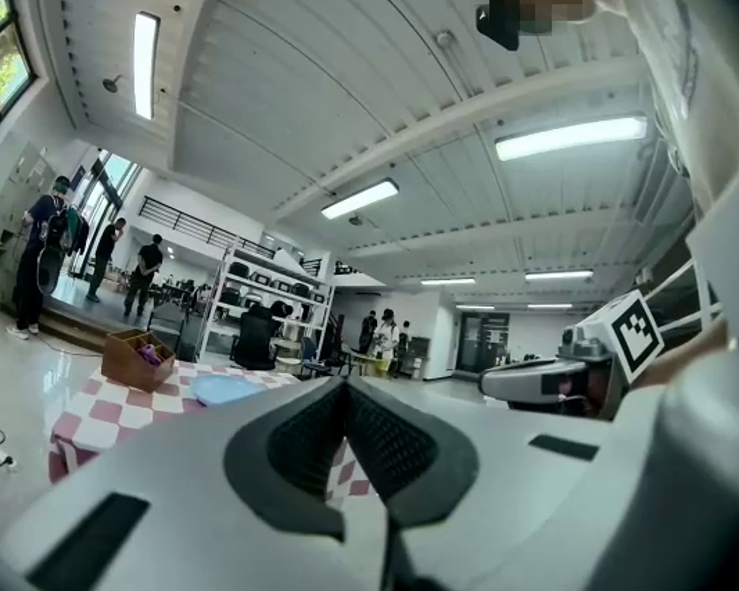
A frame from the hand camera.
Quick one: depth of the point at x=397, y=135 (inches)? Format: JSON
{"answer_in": 64.4}

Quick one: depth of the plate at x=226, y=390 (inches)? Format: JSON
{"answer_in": 22.7}

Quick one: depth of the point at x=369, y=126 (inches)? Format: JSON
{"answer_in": 62.9}

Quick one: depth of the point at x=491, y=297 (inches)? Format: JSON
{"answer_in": 239.3}

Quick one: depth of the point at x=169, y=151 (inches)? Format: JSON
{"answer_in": 62.7}

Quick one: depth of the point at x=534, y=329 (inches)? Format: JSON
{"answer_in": 226.6}

